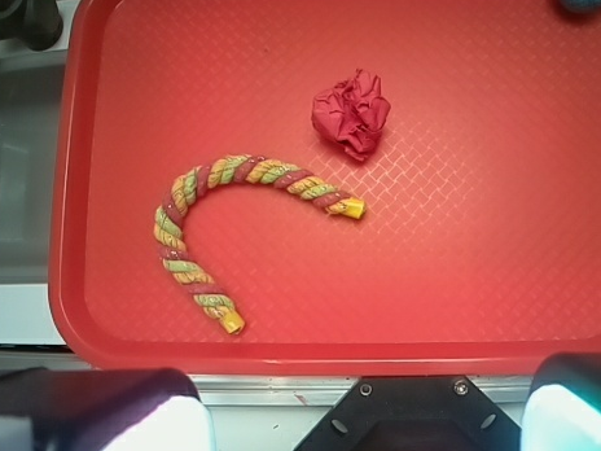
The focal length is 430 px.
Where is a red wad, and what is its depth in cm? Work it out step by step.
Pixel: (351, 114)
Opposite edges: (332, 142), (376, 75)
Size in the image = sqrt((376 - 332)^2 + (142 - 75)^2) = 80 px
True size: about 4.9 cm
Distance from the camera = focal length * true size / size in the image = 430 * 4.9 / 80 = 26.3 cm
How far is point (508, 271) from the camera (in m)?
0.286
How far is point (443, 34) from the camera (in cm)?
30.4
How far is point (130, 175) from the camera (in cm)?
30.5
